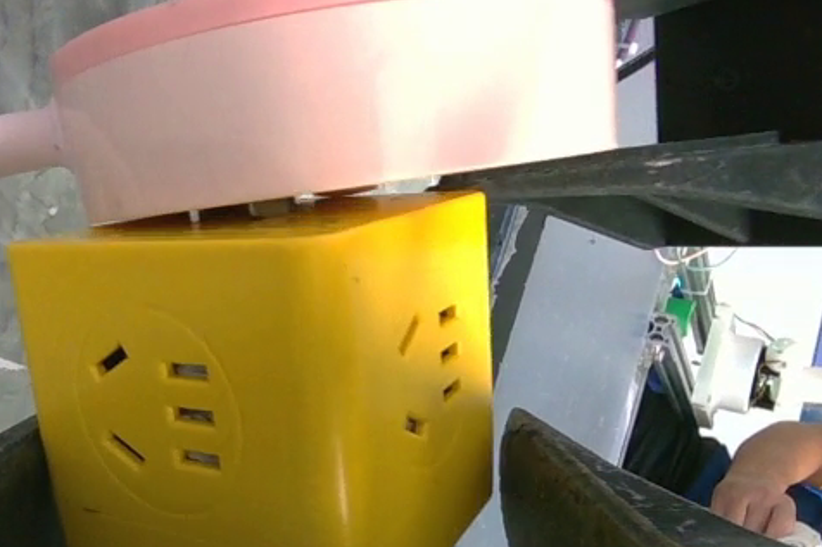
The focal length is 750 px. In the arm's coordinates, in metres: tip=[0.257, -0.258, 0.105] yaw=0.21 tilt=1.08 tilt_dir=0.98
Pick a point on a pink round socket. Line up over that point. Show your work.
Pink round socket: pixel (346, 76)
Where the gripper would land: (295, 419)
Gap right in the picture ≈ -0.028 m (as if seen from straight overhead; perspective puts the point's pixel right of the landing spot)
Gap up in the picture ≈ 0.061 m
Picture right, in the arm's axes = (cos(yaw), sin(yaw)) = (cos(0.21), sin(0.21)) = (0.978, 0.208)
Picture up, in the arm's axes = (-sin(yaw), cos(yaw)) = (-0.208, 0.978)
Move = gap right × picture right + gap up × picture up = -0.028 × (0.978, 0.208) + 0.061 × (-0.208, 0.978) = (-0.040, 0.054) m
Goal = tip + move = (0.257, -0.258) + (-0.040, 0.054) = (0.217, -0.204) m
Length of the move = √((-0.040)² + 0.054²) = 0.067 m
Lined up already (within 0.02 m)? 0.067 ≥ 0.02, so no
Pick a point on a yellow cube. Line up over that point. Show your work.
Yellow cube: pixel (259, 349)
Where the gripper would land: (295, 419)
Gap right in the picture ≈ -0.045 m
Gap up in the picture ≈ 0.028 m
Picture right, in the arm's axes = (cos(yaw), sin(yaw)) = (cos(0.21), sin(0.21)) = (0.978, 0.208)
Picture up, in the arm's axes = (-sin(yaw), cos(yaw)) = (-0.208, 0.978)
Move = gap right × picture right + gap up × picture up = -0.045 × (0.978, 0.208) + 0.028 × (-0.208, 0.978) = (-0.050, 0.018) m
Goal = tip + move = (0.257, -0.258) + (-0.050, 0.018) = (0.207, -0.240) m
Length of the move = √((-0.050)² + 0.018²) = 0.053 m
Lined up already (within 0.02 m)? 0.053 ≥ 0.02, so no
